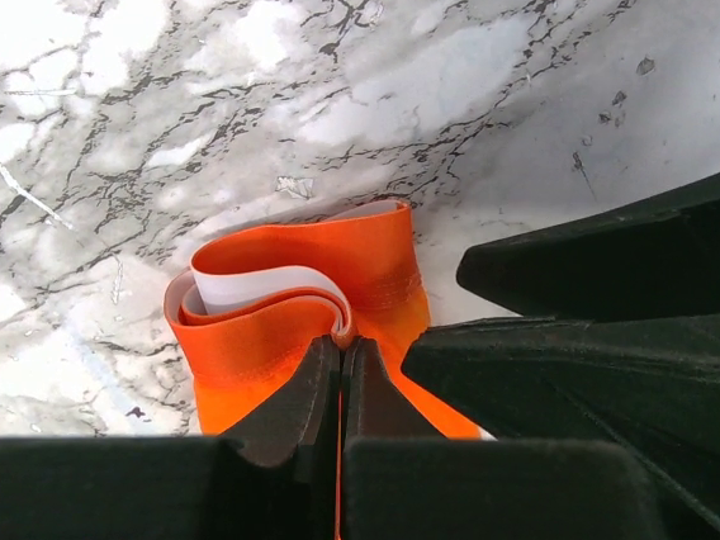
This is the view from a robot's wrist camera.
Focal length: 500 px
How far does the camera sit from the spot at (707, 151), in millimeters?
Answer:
180 mm or so.
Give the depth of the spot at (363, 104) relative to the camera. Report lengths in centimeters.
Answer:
It's roughly 15.5 cm from the lens.
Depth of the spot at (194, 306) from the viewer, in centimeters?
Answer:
The spot at (194, 306) sits about 15.6 cm away.
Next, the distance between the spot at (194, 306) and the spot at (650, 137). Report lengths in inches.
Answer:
It's about 6.6 in.
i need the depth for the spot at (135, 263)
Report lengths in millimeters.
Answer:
It's roughly 169 mm from the lens.
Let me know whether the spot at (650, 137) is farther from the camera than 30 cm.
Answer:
no
